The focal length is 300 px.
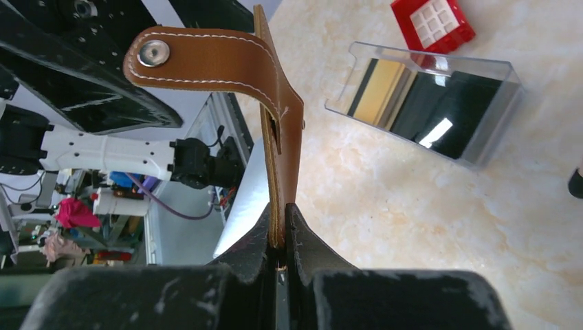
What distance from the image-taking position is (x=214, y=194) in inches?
27.93

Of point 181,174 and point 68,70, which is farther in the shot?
point 181,174

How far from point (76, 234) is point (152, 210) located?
304.6 centimetres

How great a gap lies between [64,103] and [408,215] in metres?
0.344

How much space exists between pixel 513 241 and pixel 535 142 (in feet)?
0.312

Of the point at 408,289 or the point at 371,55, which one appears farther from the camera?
the point at 371,55

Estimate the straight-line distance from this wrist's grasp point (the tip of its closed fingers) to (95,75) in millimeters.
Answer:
125

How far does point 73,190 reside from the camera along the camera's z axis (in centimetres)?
261.3

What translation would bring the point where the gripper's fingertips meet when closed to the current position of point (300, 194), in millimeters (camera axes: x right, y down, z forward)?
(18, 26, 353)

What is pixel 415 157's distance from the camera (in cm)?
36.2

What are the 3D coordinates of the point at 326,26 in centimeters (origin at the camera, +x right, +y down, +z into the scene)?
(6.3, -25.3, 53.2)

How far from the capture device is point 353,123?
44.5cm

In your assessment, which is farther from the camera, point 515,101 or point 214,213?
point 214,213

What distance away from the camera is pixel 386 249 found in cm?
36.8

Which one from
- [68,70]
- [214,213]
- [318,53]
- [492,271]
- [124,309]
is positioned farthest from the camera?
[214,213]

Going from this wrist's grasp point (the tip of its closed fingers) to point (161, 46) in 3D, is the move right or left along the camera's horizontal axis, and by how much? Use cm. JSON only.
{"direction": "left", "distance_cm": 3.5}

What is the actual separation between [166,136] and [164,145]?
362 mm

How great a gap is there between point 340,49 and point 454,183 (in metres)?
0.290

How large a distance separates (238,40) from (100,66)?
11.2cm

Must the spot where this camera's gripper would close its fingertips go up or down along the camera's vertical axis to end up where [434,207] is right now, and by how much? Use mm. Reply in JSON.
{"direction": "down", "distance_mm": 25}

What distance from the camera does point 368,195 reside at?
402 millimetres

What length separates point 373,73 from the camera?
0.399 m

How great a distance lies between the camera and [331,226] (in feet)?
1.442

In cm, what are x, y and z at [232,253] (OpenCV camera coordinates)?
(-1.7, 2.5, 8.5)

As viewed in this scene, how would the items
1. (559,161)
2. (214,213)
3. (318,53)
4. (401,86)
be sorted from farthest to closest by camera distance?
(214,213) > (318,53) > (401,86) > (559,161)

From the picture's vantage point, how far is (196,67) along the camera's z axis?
0.293ft

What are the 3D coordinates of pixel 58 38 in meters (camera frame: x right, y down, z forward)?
(-0.125, -0.069, 0.158)
